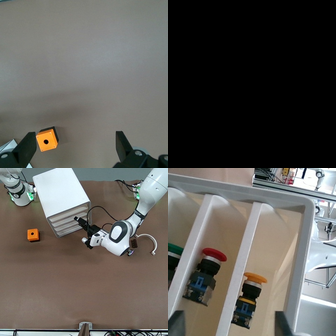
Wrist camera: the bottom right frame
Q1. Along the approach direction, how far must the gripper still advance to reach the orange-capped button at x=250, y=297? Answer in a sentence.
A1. Only counting the approach direction, the orange-capped button at x=250, y=297 is forward of the fingertip plane by 12.3 cm.

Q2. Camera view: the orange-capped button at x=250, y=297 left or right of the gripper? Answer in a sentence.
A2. With the gripper as reference, the orange-capped button at x=250, y=297 sits to the right.

